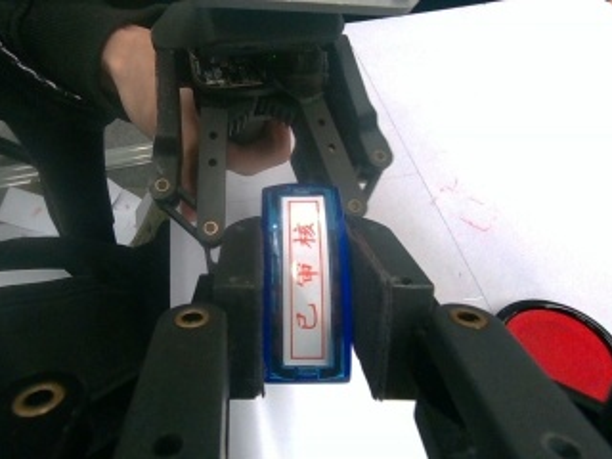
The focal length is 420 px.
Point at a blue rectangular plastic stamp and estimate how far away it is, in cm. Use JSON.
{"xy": [308, 320], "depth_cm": 8.8}
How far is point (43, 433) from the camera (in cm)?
5.2
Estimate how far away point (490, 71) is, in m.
0.404
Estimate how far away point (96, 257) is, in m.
0.383
